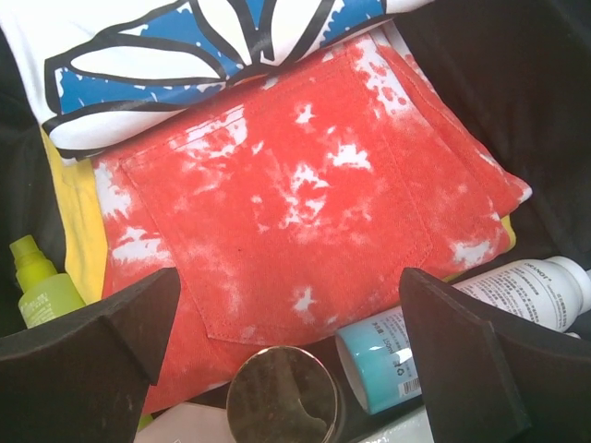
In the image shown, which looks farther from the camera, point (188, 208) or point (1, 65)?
point (1, 65)

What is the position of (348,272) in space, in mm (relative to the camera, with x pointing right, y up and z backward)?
(28, -28, -215)

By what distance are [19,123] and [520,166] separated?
0.362 meters

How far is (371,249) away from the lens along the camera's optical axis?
0.714 ft

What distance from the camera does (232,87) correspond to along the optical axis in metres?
0.240

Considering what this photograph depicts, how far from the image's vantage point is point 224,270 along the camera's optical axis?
0.221m

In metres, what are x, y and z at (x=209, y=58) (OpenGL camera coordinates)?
(-0.050, 0.095, -0.232)

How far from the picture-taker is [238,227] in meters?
0.232

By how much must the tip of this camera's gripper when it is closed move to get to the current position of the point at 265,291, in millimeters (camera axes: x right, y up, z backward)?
(-14, -17, -67)

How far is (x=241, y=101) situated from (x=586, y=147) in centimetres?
19.5

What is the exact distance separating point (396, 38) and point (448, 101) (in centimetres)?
5.7

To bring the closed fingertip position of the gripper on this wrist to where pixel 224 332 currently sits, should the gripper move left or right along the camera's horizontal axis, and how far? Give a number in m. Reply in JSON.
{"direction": "left", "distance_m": 0.034}

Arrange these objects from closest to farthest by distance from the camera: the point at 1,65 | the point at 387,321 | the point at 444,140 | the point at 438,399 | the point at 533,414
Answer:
1. the point at 533,414
2. the point at 438,399
3. the point at 387,321
4. the point at 444,140
5. the point at 1,65

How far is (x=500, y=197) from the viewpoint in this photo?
22.0 cm

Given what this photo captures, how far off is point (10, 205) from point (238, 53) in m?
0.206

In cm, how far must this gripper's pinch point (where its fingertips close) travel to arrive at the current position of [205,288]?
8.4

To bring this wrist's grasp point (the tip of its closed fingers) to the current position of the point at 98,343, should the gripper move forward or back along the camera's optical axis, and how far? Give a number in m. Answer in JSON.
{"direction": "back", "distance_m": 0.060}

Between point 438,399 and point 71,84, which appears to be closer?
point 438,399

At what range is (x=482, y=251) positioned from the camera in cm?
21.6

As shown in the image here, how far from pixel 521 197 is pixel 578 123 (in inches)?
1.83

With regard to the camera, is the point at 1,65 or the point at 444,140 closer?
the point at 444,140

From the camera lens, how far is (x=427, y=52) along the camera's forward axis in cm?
27.4

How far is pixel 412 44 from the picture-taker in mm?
281

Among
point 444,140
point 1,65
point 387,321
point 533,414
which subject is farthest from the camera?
point 1,65

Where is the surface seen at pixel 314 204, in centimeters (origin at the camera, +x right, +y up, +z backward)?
(1.1, 1.0, -23.1)

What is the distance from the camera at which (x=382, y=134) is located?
23.6 centimetres

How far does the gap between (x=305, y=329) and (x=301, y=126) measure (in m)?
0.119
